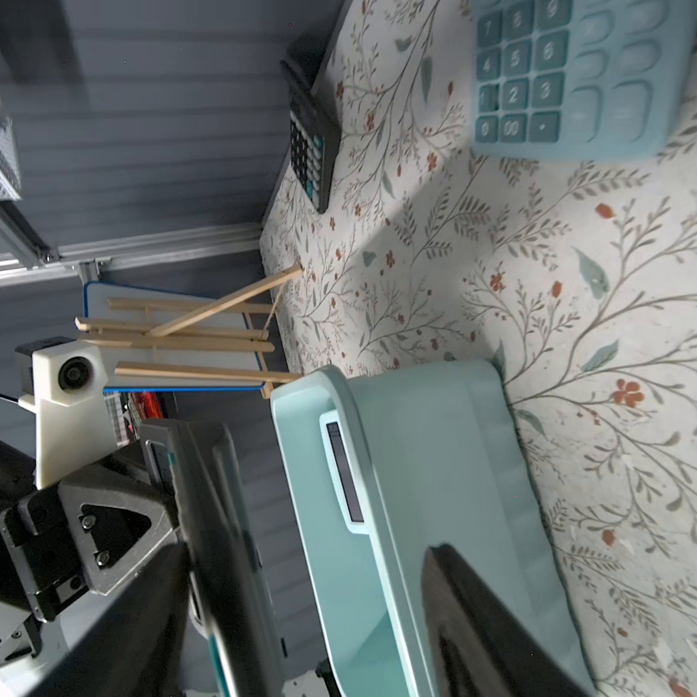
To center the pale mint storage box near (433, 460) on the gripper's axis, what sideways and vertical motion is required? right by 8.1 centimeters / down by 9.5 centimeters
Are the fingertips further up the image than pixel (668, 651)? yes
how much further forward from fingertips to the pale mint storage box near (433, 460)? around 13.9 centimeters
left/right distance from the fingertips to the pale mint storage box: right by 8.1 centimeters
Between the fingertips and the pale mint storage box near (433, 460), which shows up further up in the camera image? the pale mint storage box near (433, 460)
